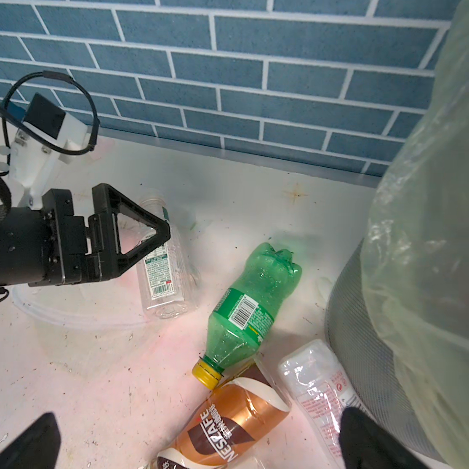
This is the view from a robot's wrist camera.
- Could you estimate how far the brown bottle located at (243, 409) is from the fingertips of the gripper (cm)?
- 18.7 cm
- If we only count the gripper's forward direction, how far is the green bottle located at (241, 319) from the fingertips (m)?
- 0.174 m
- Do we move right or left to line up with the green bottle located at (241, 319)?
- right
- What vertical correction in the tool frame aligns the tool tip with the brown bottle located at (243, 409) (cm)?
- down 14.2 cm
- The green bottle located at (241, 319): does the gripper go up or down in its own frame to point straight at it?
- down
